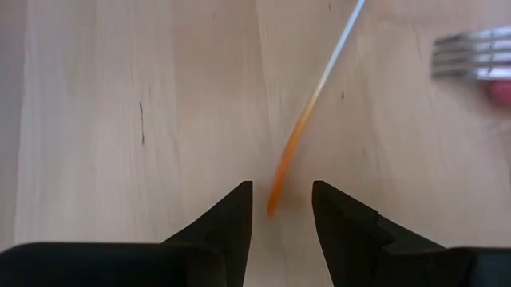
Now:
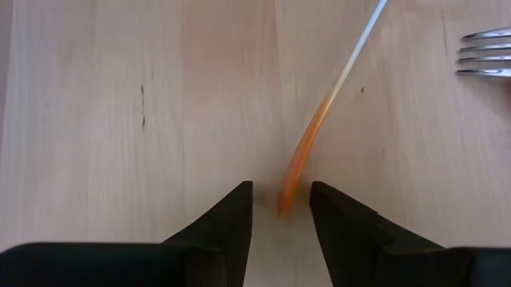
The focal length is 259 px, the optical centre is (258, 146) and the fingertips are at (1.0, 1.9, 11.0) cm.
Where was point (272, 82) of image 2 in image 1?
[258, 93]
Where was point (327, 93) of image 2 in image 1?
[309, 99]
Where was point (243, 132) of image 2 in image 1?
[232, 139]
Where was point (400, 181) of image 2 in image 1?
[382, 179]
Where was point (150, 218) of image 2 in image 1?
[151, 222]
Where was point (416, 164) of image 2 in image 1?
[396, 163]
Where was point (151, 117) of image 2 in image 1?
[149, 131]
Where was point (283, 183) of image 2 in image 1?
[273, 182]
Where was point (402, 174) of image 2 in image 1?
[384, 173]
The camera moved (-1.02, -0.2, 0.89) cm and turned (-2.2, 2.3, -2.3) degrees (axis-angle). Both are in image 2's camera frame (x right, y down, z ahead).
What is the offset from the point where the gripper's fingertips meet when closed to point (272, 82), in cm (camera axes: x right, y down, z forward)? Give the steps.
In image 1: (258, 93)
Lens distortion: small
With the camera's turn undone = (258, 93) rotated by (2.2, -2.3, 2.3) degrees = (250, 82)
Parallax in x = 250 - 272 = -22 px
Pixels from centre = 250 - 258 = -8 px
Depth = (focal length · move right - pixels from centre · move ahead) / parallax = (259 · (-1.02) - (-8) · 0.89) / (-22) = (-264.18 - (-7.12)) / (-22) = -257.06 / (-22) = 11.7 cm
Right of the camera = (x - centre x) · depth / focal length = (272 - 258) · 11.7 / 259 = 0.6 cm
Down from the camera = (y - centre y) · depth / focal length = (82 - 146) · 11.7 / 259 = -2.9 cm
Offset = (right, down, depth) - fingertips = (0.6, -2.9, 11.7) - (1.0, 1.9, 11.0) = (-0.4, -4.8, 0.7) cm
Between the fingers? no
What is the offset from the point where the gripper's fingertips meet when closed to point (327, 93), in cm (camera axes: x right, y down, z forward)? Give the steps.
In image 1: (309, 99)
Lens distortion: small
With the camera's turn undone = (309, 99) rotated by (2.2, -2.3, 2.3) degrees = (301, 91)
Parallax in x = 301 - 327 = -26 px
Pixels from centre = 301 - 258 = 43 px
Depth = (focal length · move right - pixels from centre · move ahead) / parallax = (259 · (-1.02) - 43 · 0.89) / (-26) = (-264.18 - 38.27) / (-26) = -302.45 / (-26) = 11.6 cm
Right of the camera = (x - centre x) · depth / focal length = (327 - 258) · 11.6 / 259 = 3.1 cm
Down from the camera = (y - centre y) · depth / focal length = (93 - 146) · 11.6 / 259 = -2.4 cm
Offset = (right, down, depth) - fingertips = (3.1, -2.4, 11.6) - (1.0, 1.9, 11.0) = (2.1, -4.3, 0.6) cm
Between the fingers? no
